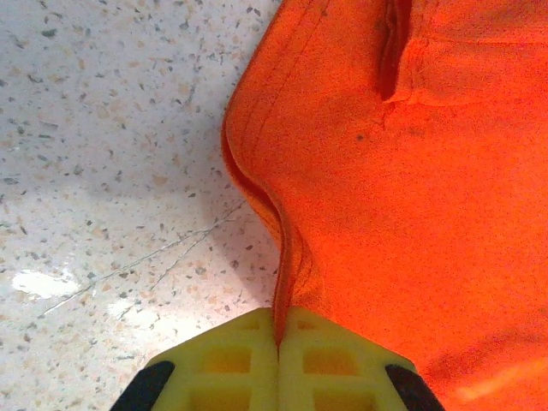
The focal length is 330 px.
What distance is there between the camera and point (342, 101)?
0.138 meters

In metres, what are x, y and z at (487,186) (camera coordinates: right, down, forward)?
(0.105, -0.009, 0.162)

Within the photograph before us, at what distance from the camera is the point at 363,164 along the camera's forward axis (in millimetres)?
142

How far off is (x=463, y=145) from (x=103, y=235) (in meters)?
0.160

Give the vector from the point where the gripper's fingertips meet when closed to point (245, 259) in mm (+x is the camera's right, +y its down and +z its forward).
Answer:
(-13, -12, 47)

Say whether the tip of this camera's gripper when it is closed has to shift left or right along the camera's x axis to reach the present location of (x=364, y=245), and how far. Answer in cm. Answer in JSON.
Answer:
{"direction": "right", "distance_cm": 3.9}

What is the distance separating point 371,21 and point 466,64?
4.7 cm

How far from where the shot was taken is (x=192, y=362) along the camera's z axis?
0.063 metres

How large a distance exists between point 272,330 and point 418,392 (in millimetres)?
32

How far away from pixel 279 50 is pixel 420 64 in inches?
2.37

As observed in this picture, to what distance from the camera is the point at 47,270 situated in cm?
12.0

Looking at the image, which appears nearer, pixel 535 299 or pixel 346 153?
pixel 346 153

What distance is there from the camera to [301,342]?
71mm

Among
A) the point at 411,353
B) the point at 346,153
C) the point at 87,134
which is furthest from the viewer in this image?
the point at 411,353

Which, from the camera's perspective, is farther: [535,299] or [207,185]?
[535,299]

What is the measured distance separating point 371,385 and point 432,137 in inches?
4.88

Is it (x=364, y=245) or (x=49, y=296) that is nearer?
(x=49, y=296)

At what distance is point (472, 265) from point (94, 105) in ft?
0.601

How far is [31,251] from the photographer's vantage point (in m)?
0.118

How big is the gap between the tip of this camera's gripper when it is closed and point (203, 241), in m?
0.054

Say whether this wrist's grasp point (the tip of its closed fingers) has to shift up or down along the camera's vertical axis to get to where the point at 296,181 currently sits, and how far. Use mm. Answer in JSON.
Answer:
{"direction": "up", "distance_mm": 44}

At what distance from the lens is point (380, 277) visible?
0.154 metres

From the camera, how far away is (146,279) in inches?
5.12

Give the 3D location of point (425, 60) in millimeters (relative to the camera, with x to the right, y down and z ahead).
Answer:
(64, -61, 139)

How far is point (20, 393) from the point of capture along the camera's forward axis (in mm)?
124

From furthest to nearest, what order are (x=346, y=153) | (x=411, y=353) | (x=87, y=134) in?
(x=411, y=353)
(x=346, y=153)
(x=87, y=134)

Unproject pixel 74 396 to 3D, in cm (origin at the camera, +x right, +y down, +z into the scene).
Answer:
(-7.8, 7.5, 12.9)
